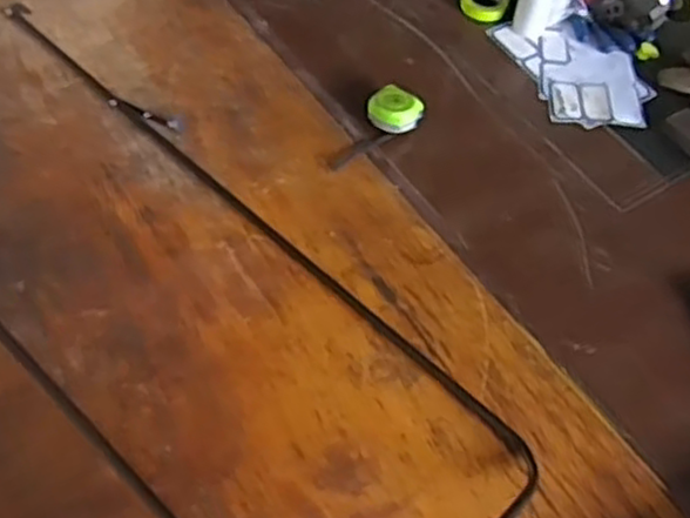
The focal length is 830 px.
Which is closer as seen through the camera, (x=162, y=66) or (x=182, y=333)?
(x=182, y=333)

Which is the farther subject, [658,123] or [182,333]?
[658,123]

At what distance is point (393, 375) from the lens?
2.749ft

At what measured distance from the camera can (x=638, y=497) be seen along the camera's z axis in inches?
30.33

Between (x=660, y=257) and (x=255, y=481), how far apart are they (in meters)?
0.51

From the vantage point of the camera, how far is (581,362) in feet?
2.79

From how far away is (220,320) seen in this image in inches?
33.63

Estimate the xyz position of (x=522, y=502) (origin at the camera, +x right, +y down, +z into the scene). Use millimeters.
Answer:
(163, 223, 769)

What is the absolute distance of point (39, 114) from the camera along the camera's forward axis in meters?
1.02

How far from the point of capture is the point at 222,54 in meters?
1.08

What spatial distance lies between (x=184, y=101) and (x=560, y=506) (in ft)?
2.09

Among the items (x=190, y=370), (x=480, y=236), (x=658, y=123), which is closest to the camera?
(x=190, y=370)

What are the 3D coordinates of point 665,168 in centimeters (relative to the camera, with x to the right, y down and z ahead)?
(38.5, -10.8, 100.5)

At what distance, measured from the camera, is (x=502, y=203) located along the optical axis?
37.71 inches

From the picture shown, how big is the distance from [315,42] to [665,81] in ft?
1.50

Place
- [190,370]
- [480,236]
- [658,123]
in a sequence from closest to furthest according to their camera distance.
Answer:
[190,370]
[480,236]
[658,123]

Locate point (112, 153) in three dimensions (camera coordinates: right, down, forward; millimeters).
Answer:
(-277, -126, 983)

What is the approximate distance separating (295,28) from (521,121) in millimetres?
329

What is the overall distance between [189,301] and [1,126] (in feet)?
1.17

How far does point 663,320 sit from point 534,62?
1.370ft

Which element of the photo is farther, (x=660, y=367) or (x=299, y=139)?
(x=299, y=139)

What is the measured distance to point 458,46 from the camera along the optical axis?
1.11m

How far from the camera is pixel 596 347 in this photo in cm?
84.9
